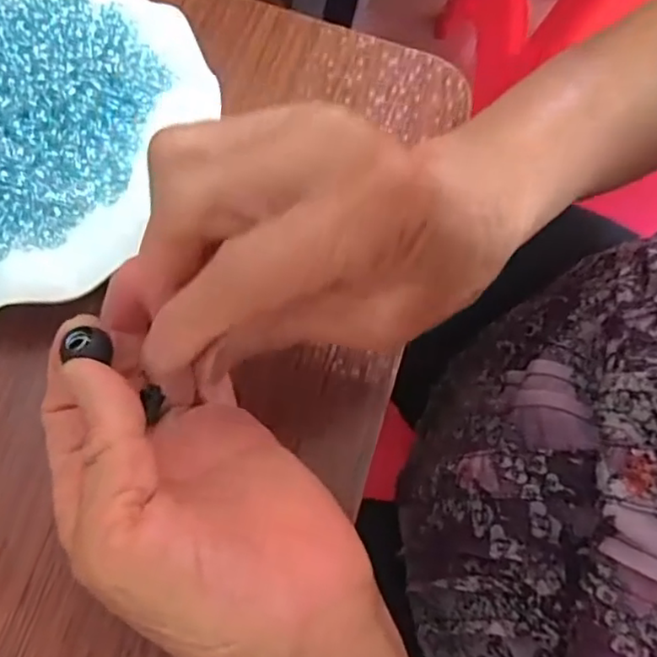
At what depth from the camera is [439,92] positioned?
0.345 metres

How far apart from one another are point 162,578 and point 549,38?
30.07 inches

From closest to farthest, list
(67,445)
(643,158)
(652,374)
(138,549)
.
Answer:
(138,549), (67,445), (652,374), (643,158)

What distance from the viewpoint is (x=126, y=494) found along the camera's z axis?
161 millimetres

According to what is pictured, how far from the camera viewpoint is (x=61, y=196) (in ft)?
0.866

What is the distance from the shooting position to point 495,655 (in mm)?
286

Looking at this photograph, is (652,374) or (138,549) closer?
(138,549)

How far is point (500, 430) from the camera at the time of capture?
0.312 metres

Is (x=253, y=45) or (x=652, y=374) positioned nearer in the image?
(x=652, y=374)

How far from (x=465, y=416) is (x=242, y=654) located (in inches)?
8.55

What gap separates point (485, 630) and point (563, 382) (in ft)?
0.375

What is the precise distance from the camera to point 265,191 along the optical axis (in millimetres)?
169

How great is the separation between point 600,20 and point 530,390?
0.578 meters

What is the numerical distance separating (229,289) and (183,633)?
0.088 m

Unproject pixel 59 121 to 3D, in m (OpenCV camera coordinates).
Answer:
(-0.120, -0.092, 0.266)

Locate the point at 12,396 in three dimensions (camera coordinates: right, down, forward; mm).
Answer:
(-133, 29, 246)

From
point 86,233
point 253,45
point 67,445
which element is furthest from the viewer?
point 253,45

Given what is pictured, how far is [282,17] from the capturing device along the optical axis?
342 millimetres

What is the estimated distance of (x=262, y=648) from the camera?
0.153 meters

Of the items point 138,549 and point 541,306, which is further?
point 541,306

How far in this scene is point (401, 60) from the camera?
1.154 ft

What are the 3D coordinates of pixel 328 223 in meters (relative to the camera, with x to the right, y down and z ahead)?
(-0.001, -0.026, 0.161)

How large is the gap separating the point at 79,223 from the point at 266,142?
0.130m
